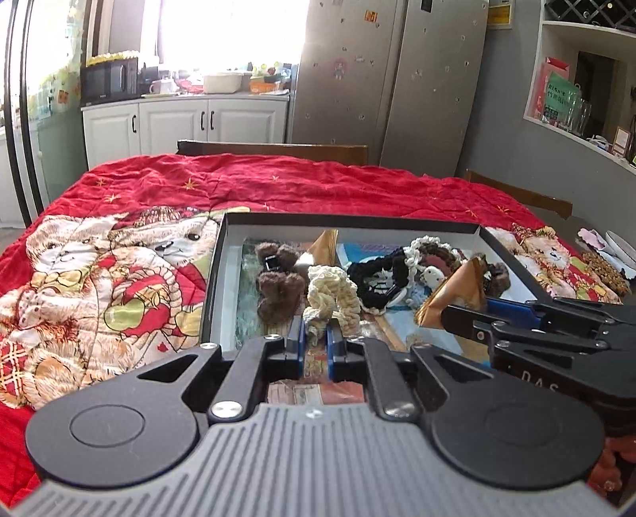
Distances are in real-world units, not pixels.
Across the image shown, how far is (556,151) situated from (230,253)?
1.277 m

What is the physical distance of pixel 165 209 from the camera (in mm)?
348

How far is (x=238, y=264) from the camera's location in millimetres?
268

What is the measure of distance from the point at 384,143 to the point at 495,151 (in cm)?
58.2

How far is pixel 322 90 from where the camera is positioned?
3.899 feet

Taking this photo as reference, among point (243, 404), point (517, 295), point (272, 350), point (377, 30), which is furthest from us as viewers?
point (377, 30)

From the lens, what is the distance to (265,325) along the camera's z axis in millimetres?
217

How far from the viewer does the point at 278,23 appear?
1.568 m

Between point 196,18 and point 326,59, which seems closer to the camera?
point 326,59

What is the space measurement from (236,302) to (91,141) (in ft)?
6.559

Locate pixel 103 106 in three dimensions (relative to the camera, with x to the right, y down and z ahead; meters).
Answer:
(-1.313, -0.903, 1.314)

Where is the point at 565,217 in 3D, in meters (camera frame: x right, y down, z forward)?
(0.860, -0.121, 0.742)

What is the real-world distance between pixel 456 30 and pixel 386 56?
1.407 feet

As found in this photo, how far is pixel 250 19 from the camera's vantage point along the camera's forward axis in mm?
1533

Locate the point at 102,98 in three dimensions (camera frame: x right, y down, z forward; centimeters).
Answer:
(-133.5, -97.2, 130.9)

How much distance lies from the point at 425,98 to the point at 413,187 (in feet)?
3.323

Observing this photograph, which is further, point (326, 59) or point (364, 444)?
point (326, 59)

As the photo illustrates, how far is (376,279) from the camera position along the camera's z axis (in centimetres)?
26.8

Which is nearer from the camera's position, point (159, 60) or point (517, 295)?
point (517, 295)

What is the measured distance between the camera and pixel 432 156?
1.408 metres

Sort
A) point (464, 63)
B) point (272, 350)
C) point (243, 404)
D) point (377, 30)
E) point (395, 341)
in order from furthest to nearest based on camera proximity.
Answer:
point (464, 63)
point (377, 30)
point (395, 341)
point (272, 350)
point (243, 404)

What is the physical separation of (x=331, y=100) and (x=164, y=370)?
1.358m

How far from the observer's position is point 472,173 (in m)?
0.689
